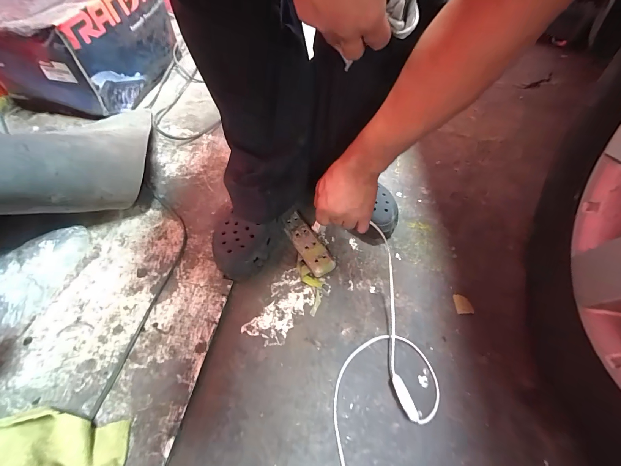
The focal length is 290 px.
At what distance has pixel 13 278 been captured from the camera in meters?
0.488

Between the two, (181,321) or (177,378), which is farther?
(181,321)

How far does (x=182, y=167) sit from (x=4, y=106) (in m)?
0.590

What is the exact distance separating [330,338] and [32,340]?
469 millimetres

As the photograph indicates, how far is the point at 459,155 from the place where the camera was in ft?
2.377

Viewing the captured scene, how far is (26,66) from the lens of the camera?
687 mm

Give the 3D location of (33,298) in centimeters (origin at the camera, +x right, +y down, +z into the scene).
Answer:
(-45.3, 10.7, 47.2)

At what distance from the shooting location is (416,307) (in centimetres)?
50.0

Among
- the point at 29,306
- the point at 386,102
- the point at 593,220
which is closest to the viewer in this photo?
the point at 386,102

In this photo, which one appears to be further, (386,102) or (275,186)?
(275,186)

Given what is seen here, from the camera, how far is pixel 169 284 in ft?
1.661

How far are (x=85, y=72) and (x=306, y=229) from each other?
0.646 m

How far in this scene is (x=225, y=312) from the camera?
0.486 meters

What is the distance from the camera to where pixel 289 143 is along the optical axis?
1.510 ft

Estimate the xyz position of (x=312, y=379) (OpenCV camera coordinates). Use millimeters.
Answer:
(4, 222, 439)

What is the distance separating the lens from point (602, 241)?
39.2 cm

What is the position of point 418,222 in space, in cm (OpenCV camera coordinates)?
(22.7, -2.3, 60.5)

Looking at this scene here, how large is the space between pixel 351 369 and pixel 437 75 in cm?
40.2

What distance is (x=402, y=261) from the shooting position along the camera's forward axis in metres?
0.552

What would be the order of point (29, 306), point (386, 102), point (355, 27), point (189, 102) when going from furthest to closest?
point (189, 102) → point (29, 306) → point (386, 102) → point (355, 27)

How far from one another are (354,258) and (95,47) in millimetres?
763

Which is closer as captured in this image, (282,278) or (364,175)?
(364,175)

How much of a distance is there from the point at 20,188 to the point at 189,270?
0.272 m
